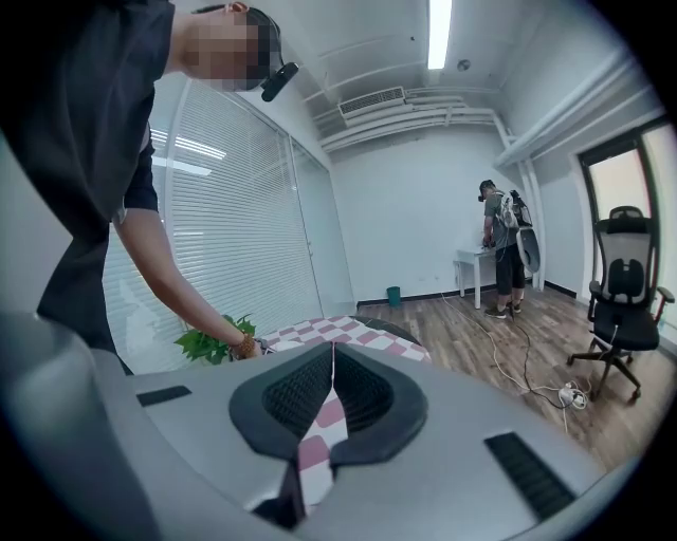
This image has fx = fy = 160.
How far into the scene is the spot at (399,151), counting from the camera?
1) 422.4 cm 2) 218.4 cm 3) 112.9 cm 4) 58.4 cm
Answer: 2) 218.4 cm
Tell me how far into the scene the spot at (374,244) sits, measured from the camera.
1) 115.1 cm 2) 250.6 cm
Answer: 2) 250.6 cm
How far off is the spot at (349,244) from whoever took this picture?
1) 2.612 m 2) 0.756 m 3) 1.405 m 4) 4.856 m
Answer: 1) 2.612 m
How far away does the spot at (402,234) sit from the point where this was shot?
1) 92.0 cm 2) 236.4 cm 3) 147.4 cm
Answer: 2) 236.4 cm
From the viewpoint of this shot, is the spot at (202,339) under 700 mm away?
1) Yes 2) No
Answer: 1) Yes
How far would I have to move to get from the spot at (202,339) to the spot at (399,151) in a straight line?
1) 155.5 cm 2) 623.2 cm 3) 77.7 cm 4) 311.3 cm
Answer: 4) 311.3 cm
